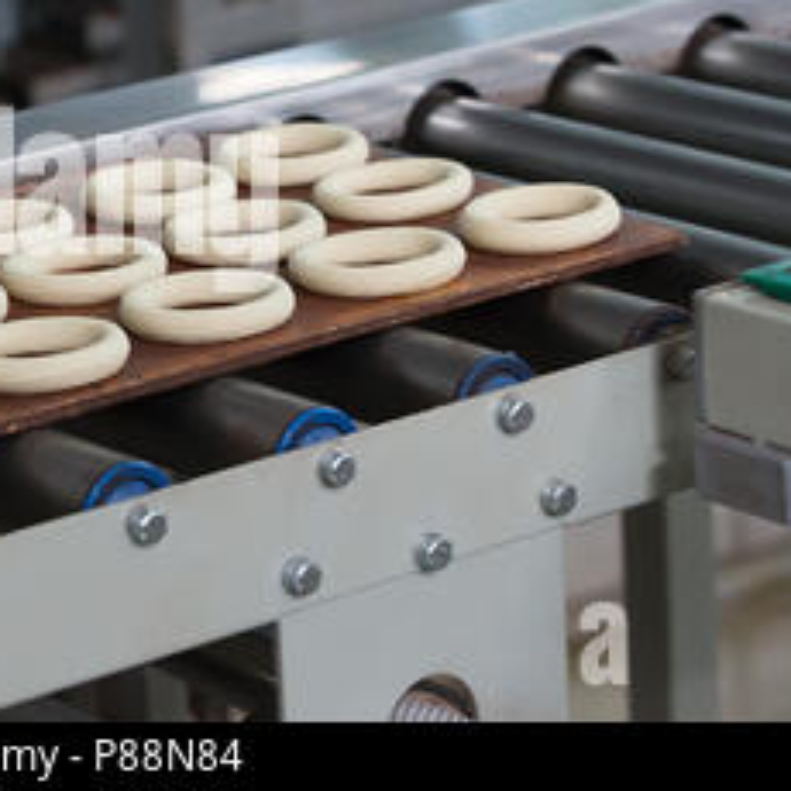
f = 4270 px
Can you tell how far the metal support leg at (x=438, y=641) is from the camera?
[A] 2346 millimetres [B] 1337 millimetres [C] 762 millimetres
A

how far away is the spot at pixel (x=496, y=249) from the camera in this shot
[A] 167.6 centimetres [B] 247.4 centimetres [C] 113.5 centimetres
B

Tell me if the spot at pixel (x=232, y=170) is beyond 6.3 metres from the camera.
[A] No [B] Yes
A

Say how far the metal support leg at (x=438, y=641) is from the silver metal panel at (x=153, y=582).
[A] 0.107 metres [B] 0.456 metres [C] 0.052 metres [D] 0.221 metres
D

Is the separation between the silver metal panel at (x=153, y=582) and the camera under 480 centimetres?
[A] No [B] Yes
B

